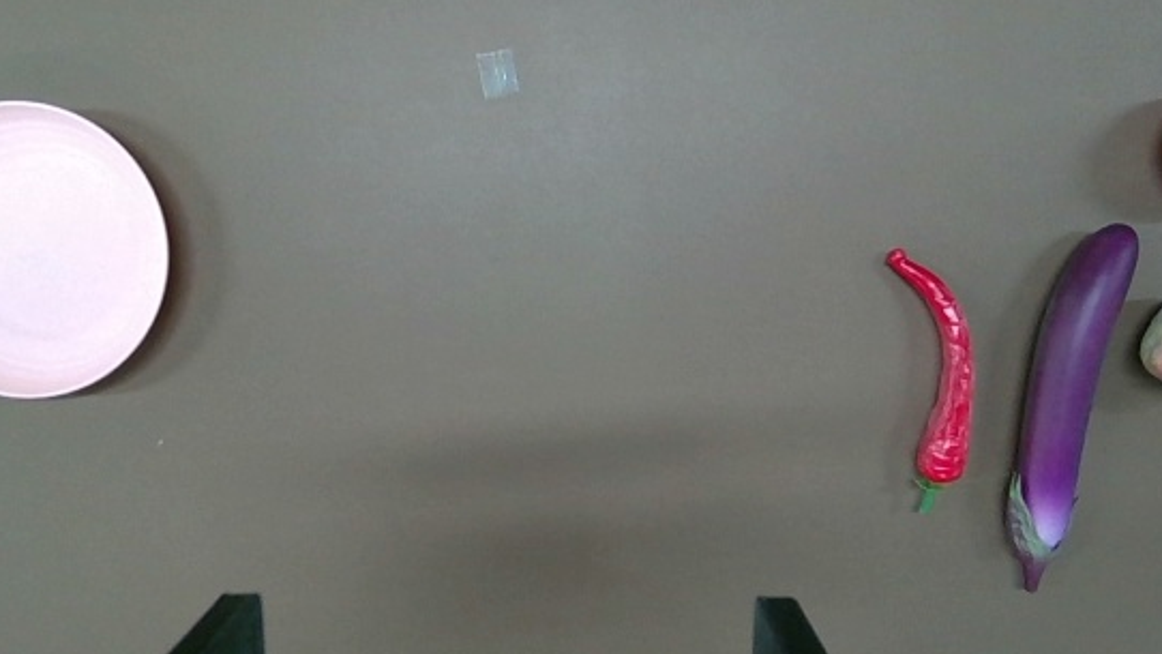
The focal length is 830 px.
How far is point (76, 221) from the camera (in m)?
0.57
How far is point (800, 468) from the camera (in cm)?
57.2
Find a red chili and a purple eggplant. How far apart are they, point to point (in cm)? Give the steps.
Red chili: at (940, 462), depth ≈ 54.4 cm
Purple eggplant: at (1083, 307), depth ≈ 52.2 cm
Offset in the image plane ≈ 13.0 cm
Depth offset = 54.4 − 52.2 = 2.2 cm
Total distance = √(offset in the image plane² + depth offset²) = √(13.0² + 2.2²) = 13.2 cm
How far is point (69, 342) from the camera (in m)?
0.58
